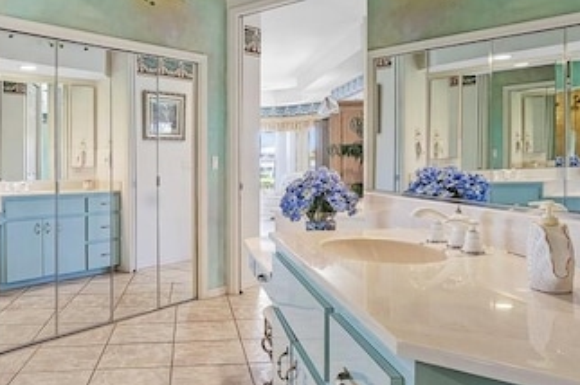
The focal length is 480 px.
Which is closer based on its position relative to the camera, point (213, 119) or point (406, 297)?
point (406, 297)

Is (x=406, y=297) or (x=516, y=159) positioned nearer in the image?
(x=406, y=297)

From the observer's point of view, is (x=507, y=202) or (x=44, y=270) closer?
(x=507, y=202)

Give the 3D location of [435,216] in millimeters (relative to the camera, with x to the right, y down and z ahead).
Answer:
(459, 70, 1715)

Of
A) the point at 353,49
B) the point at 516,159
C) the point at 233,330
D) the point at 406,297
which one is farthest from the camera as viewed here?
the point at 353,49

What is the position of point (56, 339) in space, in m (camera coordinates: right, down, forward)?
(-1.58, 0.98, 3.12)

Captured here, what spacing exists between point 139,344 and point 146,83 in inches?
74.1

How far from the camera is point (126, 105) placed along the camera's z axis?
3.45m

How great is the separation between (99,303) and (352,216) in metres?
2.13

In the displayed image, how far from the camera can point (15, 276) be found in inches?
120

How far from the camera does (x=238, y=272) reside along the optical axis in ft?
13.9

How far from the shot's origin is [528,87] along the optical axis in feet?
4.87

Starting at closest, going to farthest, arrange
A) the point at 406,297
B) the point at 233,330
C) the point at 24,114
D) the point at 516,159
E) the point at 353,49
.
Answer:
the point at 406,297, the point at 516,159, the point at 24,114, the point at 233,330, the point at 353,49

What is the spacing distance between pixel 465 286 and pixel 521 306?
0.13 m

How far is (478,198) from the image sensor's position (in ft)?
5.84

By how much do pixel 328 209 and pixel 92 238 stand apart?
2.01 metres

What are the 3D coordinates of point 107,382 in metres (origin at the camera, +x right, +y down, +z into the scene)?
(-1.00, 1.02, 2.57)

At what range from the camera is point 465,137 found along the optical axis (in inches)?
70.1

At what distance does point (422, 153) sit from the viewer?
2.04m

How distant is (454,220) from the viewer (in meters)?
1.65

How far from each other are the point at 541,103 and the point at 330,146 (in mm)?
3548

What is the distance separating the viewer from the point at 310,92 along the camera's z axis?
8928 millimetres

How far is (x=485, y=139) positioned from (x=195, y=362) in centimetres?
206
